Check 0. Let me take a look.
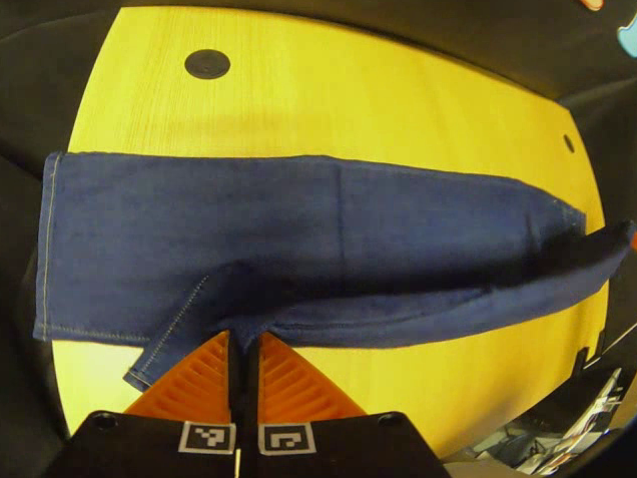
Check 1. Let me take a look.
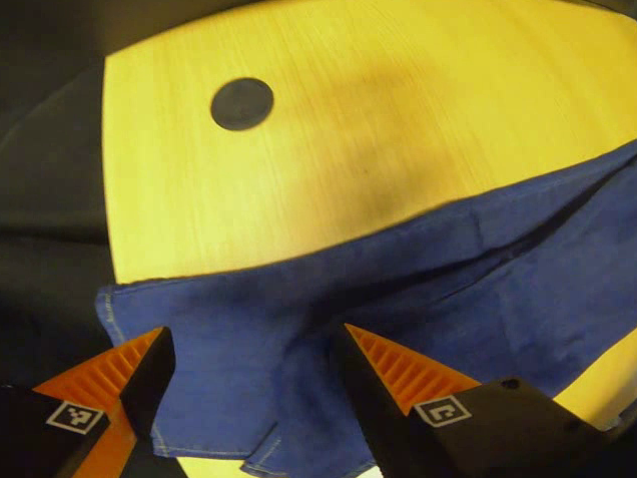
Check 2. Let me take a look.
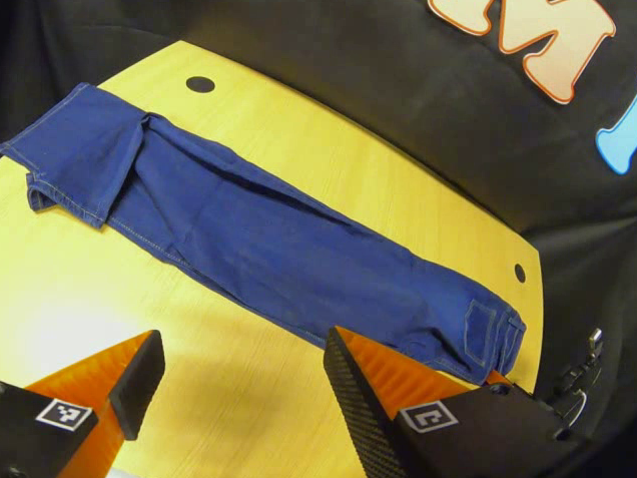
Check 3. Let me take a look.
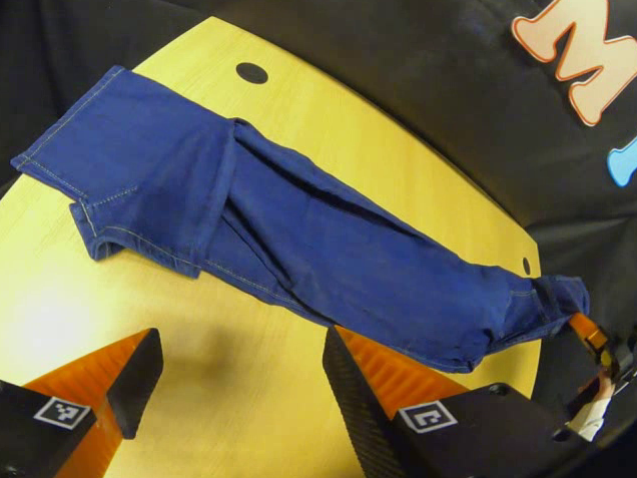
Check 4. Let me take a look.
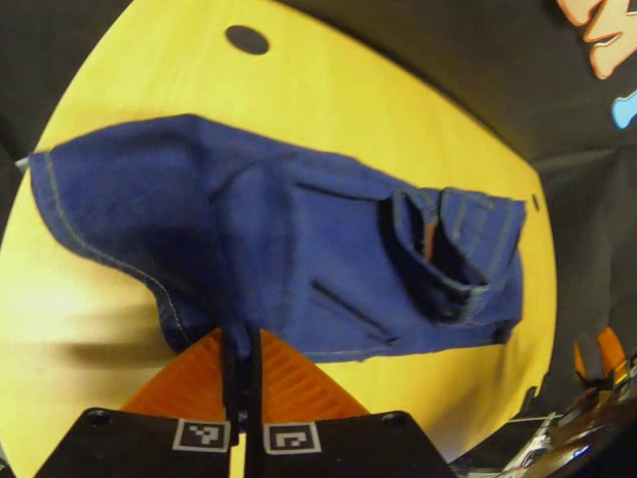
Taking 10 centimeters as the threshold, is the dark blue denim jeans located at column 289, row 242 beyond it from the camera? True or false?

True

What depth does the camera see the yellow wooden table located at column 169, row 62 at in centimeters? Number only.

21.5

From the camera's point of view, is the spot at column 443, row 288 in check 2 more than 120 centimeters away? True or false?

False

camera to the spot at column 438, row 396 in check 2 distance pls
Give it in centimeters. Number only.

9.1

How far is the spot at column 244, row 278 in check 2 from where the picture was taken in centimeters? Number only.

35.8

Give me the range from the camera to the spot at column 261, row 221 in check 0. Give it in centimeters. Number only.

28.1

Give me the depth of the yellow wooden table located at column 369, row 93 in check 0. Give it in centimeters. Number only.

38.2

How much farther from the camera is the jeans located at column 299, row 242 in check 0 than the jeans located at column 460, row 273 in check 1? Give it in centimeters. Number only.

7.5

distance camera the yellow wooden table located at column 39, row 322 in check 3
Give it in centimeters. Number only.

17.8

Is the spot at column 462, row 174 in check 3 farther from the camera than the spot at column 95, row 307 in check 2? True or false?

True

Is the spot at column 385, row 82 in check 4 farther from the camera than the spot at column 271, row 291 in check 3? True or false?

True

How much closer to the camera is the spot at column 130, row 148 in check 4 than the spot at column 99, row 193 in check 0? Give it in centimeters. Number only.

6.3

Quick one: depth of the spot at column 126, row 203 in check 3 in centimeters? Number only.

24.4

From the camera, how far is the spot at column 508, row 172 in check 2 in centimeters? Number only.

61.7

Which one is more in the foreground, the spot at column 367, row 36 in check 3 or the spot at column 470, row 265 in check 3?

spot at column 367, row 36 in check 3

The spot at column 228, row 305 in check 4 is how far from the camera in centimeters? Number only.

18.0

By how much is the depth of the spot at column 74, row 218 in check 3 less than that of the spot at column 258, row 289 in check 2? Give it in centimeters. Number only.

14.4

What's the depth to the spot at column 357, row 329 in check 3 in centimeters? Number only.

34.8

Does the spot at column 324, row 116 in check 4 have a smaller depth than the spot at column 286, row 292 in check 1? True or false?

False

